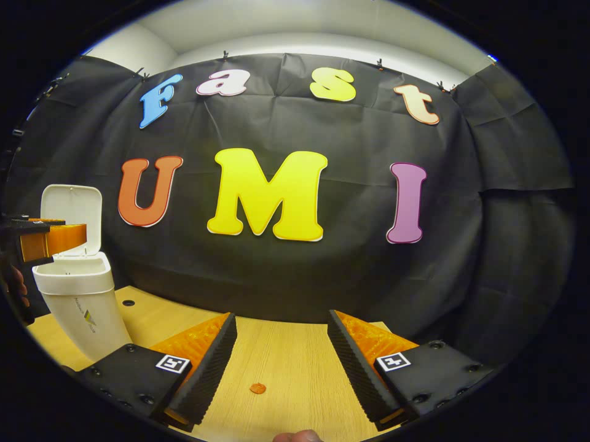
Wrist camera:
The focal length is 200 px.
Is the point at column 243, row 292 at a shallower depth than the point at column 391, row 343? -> no
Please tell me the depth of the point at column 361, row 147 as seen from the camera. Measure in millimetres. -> 622mm
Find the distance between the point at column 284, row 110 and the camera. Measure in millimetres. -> 625mm
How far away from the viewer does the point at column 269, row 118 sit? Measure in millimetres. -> 617mm
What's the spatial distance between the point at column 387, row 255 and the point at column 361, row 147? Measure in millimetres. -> 428mm
